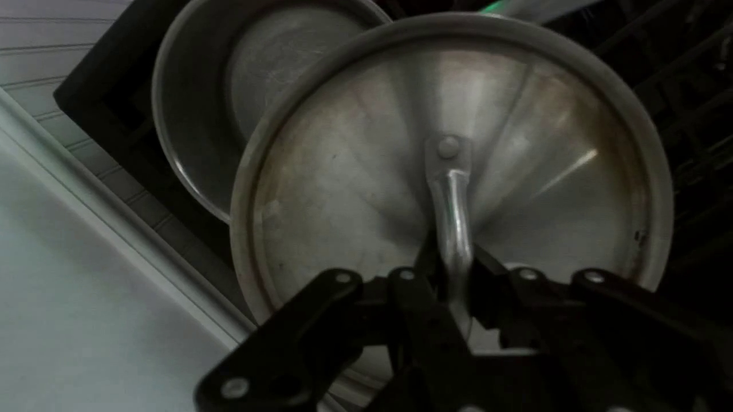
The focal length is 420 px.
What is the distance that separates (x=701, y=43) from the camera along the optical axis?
1.153ft

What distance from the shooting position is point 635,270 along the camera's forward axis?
0.184m

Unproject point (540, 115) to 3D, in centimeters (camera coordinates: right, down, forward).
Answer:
(7.1, -3.8, 17.4)

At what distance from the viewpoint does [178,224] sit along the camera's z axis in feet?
1.894

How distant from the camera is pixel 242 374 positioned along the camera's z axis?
8.7 centimetres

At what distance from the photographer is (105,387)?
39.5 cm

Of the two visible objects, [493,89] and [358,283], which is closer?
[358,283]

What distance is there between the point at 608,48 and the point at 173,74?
35.2 cm

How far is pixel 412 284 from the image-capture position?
0.122 m

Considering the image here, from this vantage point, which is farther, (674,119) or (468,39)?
(674,119)

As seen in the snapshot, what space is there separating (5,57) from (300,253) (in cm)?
54.4

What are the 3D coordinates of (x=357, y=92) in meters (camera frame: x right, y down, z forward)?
(-0.005, -0.050, 0.180)

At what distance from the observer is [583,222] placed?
18.2 cm

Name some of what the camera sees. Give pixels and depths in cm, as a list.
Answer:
- arched handle (453, 212): 15.9 cm

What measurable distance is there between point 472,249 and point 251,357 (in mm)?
91

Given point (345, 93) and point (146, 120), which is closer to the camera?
point (345, 93)

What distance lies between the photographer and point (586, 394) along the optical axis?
0.239 feet

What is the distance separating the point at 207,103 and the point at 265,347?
31.4cm
